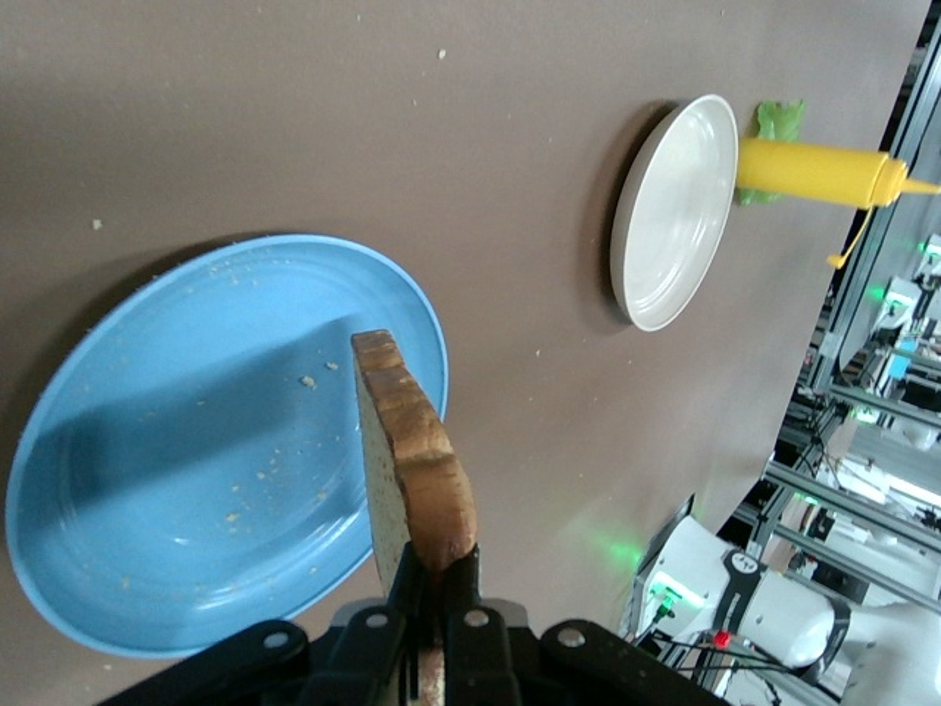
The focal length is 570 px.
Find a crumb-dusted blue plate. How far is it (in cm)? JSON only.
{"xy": [147, 486], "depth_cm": 23.7}
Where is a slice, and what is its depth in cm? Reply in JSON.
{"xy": [410, 468], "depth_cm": 14.9}
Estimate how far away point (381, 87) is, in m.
0.264
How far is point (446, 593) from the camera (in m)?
0.133
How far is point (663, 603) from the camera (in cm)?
92.0
